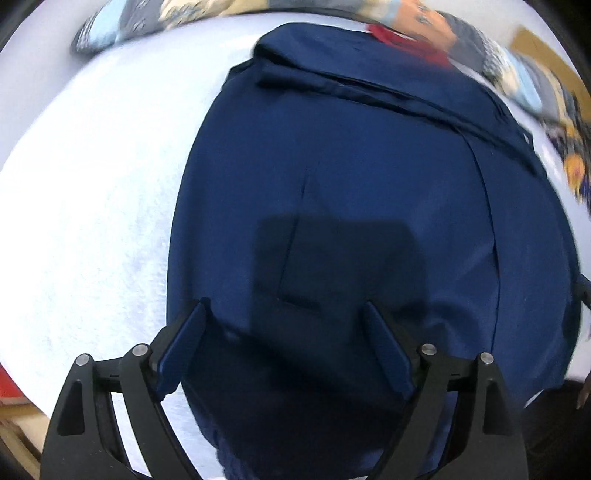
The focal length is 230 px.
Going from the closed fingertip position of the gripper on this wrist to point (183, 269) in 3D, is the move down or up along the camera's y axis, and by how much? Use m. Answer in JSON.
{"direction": "up", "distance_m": 0.021}

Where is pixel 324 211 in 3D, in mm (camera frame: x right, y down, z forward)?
(23, -19, 132)

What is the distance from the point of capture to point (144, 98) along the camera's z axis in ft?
0.621

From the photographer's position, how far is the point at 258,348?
109 mm

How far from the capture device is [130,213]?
140 mm

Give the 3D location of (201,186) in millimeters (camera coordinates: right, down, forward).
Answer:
(-53, -36, 132)

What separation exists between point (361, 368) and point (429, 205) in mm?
118

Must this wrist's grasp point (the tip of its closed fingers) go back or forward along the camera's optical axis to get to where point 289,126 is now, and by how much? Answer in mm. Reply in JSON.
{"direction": "forward", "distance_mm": 23}

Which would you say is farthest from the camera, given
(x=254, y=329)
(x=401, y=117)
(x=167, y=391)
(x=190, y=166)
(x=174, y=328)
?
(x=401, y=117)

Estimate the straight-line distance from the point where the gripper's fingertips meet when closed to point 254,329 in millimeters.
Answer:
27

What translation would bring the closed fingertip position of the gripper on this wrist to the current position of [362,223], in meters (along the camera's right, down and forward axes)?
(0.045, -0.047, 0.000)

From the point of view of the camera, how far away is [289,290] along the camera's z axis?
0.116 meters

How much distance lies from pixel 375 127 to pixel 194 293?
0.584 ft

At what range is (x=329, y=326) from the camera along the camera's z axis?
0.110 metres

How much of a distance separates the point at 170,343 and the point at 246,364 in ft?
0.157

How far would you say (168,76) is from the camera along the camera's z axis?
20.7cm

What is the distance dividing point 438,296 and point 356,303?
0.057m

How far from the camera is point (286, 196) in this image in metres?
0.134

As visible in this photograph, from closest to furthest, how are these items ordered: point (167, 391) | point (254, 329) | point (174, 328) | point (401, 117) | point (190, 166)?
point (167, 391), point (174, 328), point (254, 329), point (190, 166), point (401, 117)

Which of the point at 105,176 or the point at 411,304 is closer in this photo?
the point at 411,304

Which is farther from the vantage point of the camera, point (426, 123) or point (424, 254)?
point (426, 123)

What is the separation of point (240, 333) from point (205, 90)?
229 millimetres

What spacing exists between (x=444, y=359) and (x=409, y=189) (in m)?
0.117

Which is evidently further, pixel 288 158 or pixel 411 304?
pixel 288 158

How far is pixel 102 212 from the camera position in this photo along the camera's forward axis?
0.455 ft

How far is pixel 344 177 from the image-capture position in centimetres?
14.0

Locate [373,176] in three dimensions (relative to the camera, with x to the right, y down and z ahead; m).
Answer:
(0.060, -0.046, 0.142)
